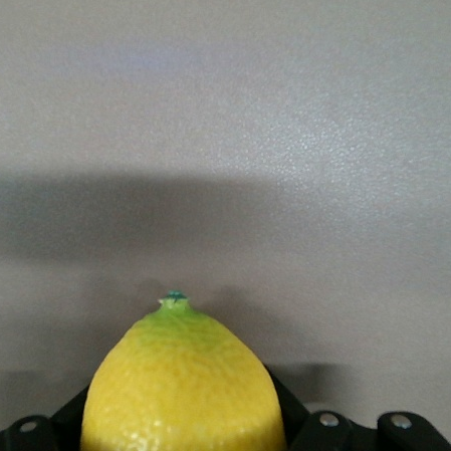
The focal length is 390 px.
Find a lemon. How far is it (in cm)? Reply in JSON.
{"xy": [183, 399], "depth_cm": 9.9}
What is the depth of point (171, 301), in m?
0.132
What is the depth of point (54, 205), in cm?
13.8
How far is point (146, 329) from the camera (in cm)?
12.0
